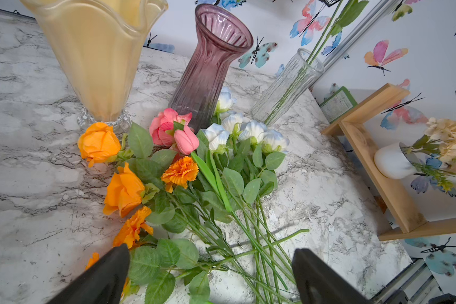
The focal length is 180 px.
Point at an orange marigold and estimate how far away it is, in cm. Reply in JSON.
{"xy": [182, 171], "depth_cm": 27.9}
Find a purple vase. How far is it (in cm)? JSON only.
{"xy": [192, 93], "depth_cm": 33.4}
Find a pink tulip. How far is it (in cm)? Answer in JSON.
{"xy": [163, 125], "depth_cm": 32.7}
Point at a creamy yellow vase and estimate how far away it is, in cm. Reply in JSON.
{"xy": [96, 27], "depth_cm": 16.6}
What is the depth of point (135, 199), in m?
0.27
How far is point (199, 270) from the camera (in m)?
0.27
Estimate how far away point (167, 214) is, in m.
0.28
